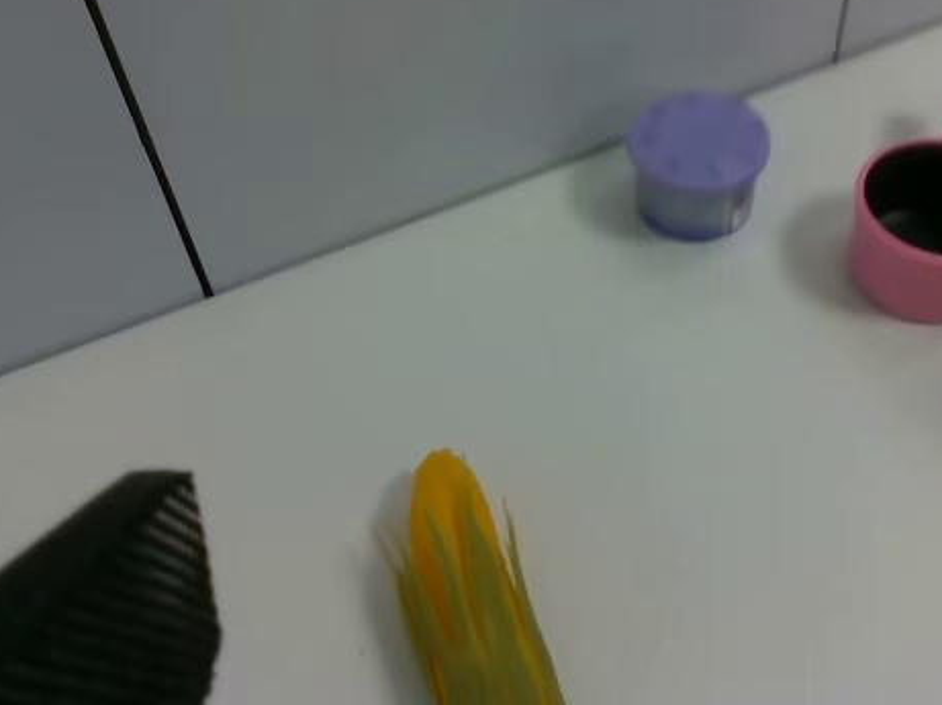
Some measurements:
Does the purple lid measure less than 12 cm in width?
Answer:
Yes.
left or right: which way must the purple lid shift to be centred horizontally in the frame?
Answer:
Left.
